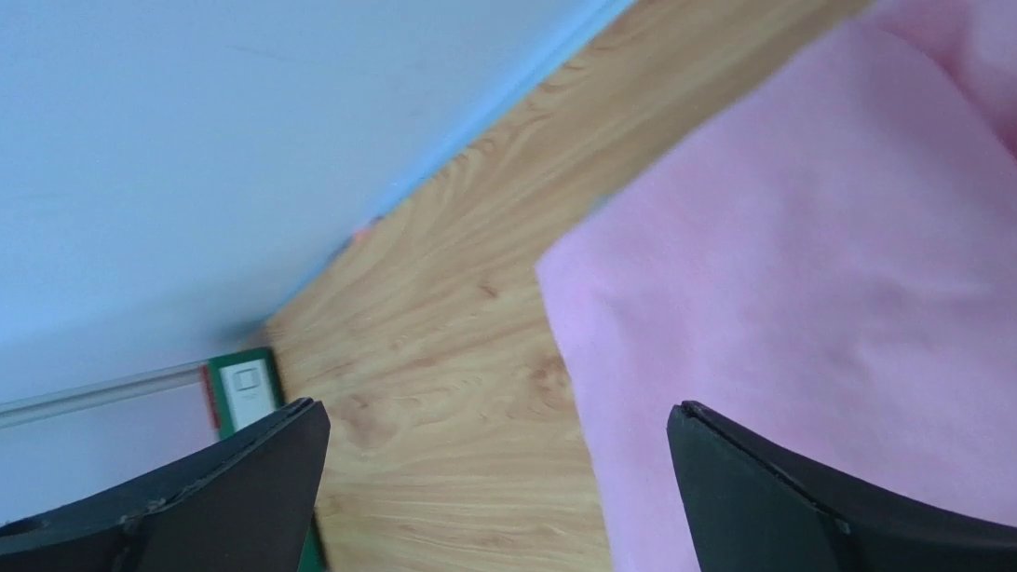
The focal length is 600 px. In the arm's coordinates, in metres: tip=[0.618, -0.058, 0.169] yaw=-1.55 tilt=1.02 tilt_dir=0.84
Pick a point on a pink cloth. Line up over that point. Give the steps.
Pink cloth: at (883, 180)
Spot straight below the gripper: (778, 313)
Error right in the picture ≈ 0.037 m
Error up in the picture ≈ 0.052 m
Picture right, in the arm's axes = (cos(yaw), sin(yaw)) = (cos(-1.55), sin(-1.55)) = (0.021, -1.000)
Picture up, in the arm's axes = (-sin(yaw), cos(yaw)) = (1.000, 0.021)
Move = error right · picture right + error up · picture up = 0.037 · (0.021, -1.000) + 0.052 · (1.000, 0.021) = (0.053, -0.036) m
Goal = tip + move = (0.618, -0.058) + (0.053, -0.036) = (0.671, -0.094) m
Distance to move = √(0.053² + (-0.036)²) = 0.064 m
Lined up to begin with (within 0.02 m)? 0.064 ≥ 0.02, so no
